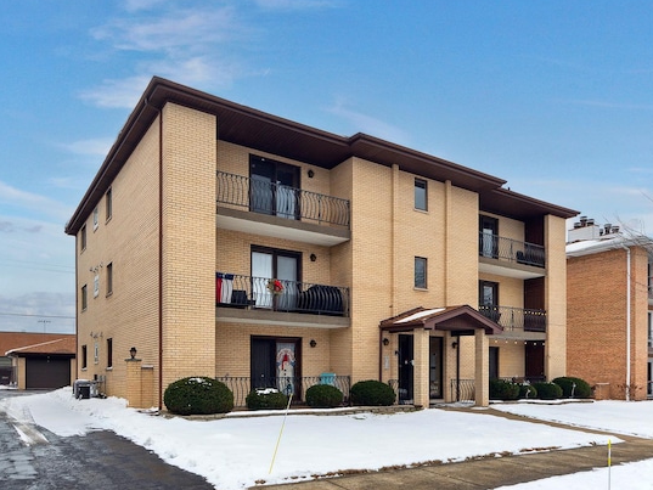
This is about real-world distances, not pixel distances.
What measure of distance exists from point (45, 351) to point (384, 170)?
92.8ft

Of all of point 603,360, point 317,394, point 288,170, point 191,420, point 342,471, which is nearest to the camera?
point 342,471

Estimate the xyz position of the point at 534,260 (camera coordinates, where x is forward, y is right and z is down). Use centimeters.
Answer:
(2602, 913, 69)

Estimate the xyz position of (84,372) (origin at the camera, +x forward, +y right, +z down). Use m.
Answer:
(25.77, -10.64, 5.61)

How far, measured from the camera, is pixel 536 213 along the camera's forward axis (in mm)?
25801

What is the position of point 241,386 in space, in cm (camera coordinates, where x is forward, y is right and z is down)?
(1716, -249, 412)

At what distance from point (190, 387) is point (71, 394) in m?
10.9

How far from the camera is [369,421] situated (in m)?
15.1

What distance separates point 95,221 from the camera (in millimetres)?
24452

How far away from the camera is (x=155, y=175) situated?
636 inches

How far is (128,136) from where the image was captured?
17.8 metres

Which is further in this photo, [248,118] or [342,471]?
[248,118]

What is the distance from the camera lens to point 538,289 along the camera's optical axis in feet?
84.6

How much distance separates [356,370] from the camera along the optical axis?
18194 mm

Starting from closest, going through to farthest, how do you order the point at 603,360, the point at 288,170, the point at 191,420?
the point at 191,420 → the point at 288,170 → the point at 603,360

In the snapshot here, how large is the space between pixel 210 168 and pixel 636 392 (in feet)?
72.0

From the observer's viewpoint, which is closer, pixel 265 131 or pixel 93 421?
pixel 93 421

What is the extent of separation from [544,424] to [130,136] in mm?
14429

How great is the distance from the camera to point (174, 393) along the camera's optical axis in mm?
13891

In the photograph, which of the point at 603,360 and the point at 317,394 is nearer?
the point at 317,394

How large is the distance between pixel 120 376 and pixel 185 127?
8288 mm

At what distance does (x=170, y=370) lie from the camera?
48.1 feet

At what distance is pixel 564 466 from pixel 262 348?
32.5 ft
